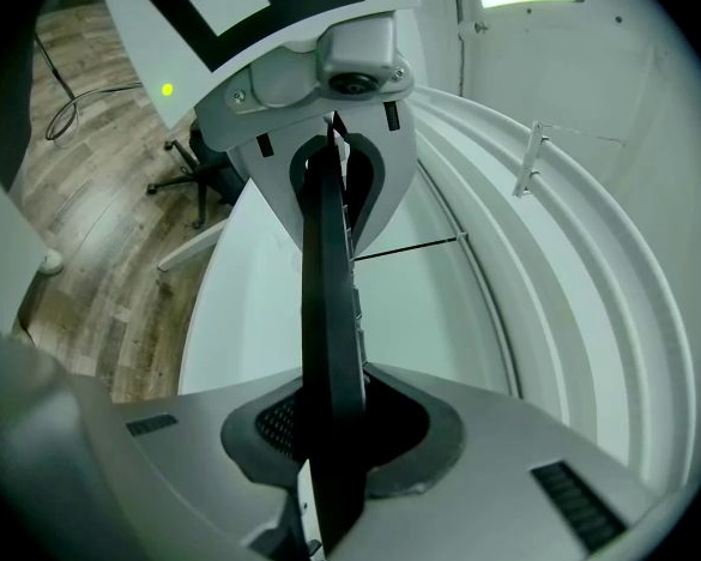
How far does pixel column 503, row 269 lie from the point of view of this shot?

932 mm.

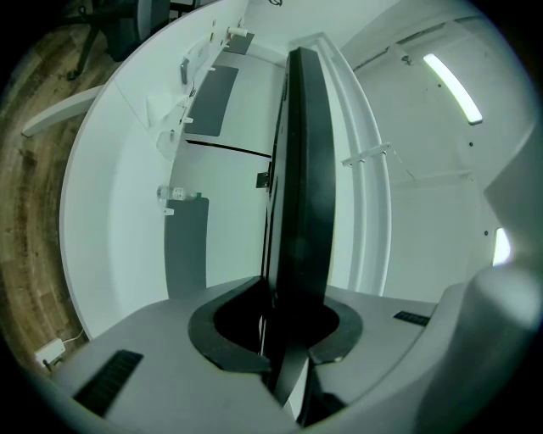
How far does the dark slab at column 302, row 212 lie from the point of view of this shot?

59 mm.

